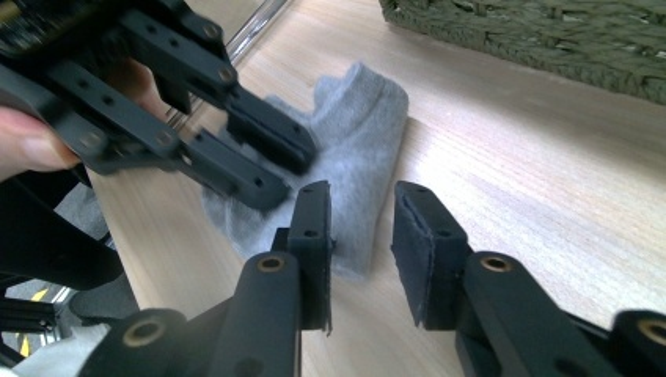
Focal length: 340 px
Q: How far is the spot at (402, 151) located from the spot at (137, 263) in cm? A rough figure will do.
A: 16
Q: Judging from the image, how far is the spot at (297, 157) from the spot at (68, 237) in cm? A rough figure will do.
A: 40
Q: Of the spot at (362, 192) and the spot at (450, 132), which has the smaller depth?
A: spot at (362, 192)
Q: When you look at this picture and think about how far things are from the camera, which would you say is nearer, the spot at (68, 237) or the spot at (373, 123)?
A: spot at (373, 123)
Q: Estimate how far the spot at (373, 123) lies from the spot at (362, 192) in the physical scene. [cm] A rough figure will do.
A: 3
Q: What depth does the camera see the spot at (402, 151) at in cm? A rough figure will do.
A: 15
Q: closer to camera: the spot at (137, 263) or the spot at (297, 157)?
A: spot at (297, 157)
